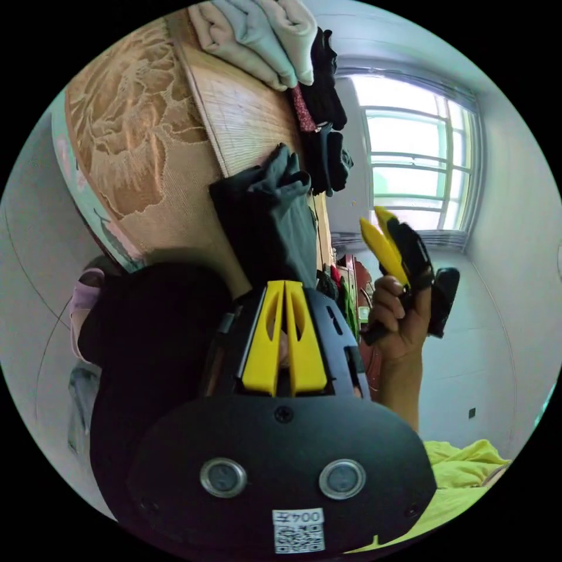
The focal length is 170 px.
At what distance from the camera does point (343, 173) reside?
67.4 centimetres

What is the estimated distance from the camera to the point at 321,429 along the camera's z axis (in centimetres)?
4.1

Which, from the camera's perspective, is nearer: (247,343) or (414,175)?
(247,343)

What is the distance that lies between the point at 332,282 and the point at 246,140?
99.2 cm

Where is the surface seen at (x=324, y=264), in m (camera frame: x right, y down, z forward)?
(0.314, -0.161, 1.230)

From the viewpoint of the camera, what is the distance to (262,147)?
26.1 cm

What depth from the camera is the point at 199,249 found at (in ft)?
0.664

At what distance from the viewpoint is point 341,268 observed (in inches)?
94.02

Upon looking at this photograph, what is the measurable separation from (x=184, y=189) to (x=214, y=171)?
42 millimetres

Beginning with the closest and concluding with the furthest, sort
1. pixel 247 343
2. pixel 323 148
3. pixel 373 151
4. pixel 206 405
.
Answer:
pixel 206 405, pixel 247 343, pixel 323 148, pixel 373 151

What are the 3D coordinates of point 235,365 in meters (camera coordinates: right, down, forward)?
(-0.021, 0.034, 0.065)

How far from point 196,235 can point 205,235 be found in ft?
0.037

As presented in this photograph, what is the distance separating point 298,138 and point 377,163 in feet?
7.252

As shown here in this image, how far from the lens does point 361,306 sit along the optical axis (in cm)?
206.6

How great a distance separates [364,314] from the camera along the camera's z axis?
191.8 centimetres

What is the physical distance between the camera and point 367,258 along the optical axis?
9.033 ft

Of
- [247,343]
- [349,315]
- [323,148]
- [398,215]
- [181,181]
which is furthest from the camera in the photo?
[398,215]

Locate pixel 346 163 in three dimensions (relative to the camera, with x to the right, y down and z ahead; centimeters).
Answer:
(36.4, -69.7, 74.4)

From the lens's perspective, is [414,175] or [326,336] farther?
[414,175]

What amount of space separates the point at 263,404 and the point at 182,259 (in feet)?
0.726

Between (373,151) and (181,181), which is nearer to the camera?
(181,181)

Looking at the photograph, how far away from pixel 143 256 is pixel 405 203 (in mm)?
3379

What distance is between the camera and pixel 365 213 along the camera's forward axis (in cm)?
245.8
